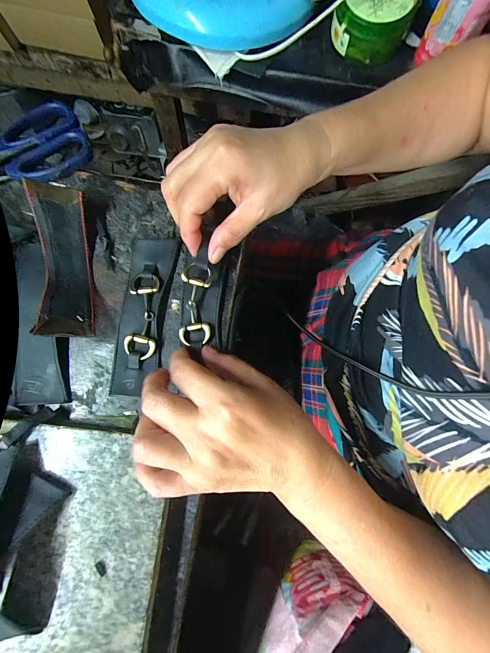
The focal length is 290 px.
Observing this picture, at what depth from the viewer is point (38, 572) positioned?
0.199 m

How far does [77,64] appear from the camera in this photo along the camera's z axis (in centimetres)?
66.2

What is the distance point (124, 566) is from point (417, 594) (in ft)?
0.643

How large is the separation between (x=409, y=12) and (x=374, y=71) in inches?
2.44

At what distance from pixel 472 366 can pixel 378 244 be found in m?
0.172

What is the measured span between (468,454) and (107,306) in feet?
0.917

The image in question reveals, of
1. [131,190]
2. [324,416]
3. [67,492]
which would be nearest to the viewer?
[67,492]

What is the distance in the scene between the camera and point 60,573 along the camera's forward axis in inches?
7.78

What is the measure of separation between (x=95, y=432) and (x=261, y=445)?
128 millimetres

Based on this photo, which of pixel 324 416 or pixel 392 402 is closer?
pixel 392 402

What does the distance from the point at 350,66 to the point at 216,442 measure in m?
0.536

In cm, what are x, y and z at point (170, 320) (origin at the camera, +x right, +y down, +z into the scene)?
(-6.5, -0.6, 25.0)

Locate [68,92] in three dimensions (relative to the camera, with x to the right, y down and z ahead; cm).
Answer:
(-44.3, -58.9, 72.6)

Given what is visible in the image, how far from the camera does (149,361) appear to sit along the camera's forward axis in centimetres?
24.0

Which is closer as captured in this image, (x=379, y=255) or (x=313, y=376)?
(x=379, y=255)

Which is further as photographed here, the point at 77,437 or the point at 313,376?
the point at 313,376

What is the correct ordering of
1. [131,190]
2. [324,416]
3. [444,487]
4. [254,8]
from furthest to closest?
[254,8], [324,416], [131,190], [444,487]

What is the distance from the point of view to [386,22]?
365mm

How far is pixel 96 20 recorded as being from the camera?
0.553 metres

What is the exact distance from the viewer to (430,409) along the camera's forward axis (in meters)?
0.195

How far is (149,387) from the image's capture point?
0.190 m

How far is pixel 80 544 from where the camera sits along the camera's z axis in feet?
0.662

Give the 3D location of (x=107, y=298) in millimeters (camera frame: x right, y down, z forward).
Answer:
(-121, -24, 254)
